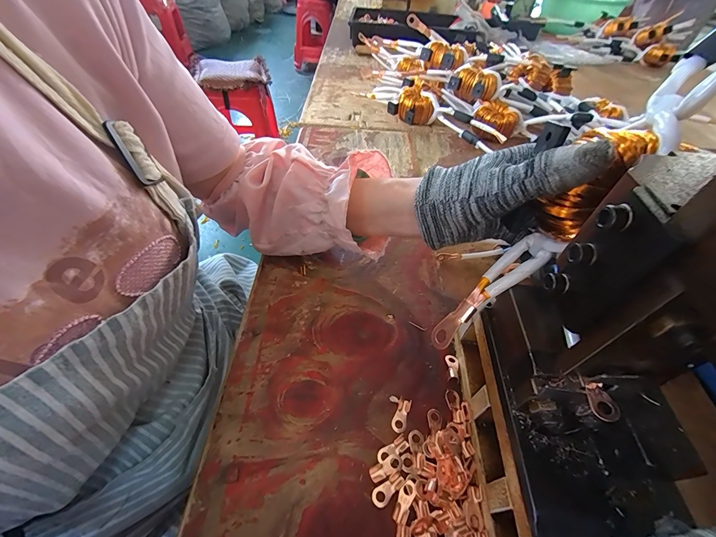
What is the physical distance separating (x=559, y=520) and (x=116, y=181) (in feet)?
0.947

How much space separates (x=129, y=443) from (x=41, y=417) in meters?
0.142

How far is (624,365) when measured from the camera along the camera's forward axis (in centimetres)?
14.0

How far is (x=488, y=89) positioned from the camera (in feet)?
1.867

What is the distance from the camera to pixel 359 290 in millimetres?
327

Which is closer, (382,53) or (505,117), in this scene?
(505,117)

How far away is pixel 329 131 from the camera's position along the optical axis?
561 mm

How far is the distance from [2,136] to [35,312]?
76mm

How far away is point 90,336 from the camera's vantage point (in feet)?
0.528

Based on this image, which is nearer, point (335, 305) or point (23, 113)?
point (23, 113)

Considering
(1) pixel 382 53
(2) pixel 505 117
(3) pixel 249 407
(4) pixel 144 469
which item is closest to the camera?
(3) pixel 249 407

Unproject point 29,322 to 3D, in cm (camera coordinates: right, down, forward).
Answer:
(-15.0, 2.5, 14.3)

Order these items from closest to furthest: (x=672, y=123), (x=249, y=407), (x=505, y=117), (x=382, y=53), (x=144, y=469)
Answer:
(x=672, y=123) → (x=249, y=407) → (x=144, y=469) → (x=505, y=117) → (x=382, y=53)

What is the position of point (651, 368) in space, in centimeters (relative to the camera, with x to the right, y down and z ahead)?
(12.8, 4.4, 13.7)

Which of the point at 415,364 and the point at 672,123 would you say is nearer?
the point at 672,123

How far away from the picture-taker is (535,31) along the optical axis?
1064mm

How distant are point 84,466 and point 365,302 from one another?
24.1cm

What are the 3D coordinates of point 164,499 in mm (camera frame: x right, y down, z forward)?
(-178, 213, 289)

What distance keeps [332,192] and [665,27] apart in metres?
1.407

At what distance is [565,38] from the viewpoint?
107.4 cm

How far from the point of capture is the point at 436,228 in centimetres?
22.7

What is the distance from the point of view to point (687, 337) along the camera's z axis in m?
0.104

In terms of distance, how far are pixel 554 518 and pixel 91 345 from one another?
0.812 ft
